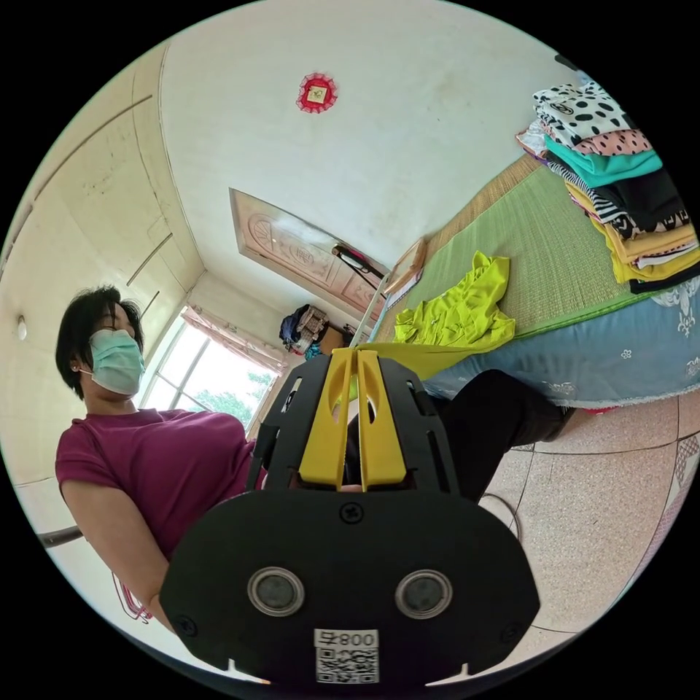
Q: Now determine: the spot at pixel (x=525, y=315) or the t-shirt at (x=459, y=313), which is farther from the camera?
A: The t-shirt at (x=459, y=313), by depth.
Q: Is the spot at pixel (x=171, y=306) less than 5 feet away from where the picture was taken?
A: no
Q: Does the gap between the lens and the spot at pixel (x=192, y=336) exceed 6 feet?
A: yes
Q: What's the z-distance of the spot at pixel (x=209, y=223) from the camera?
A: 6.8 feet.
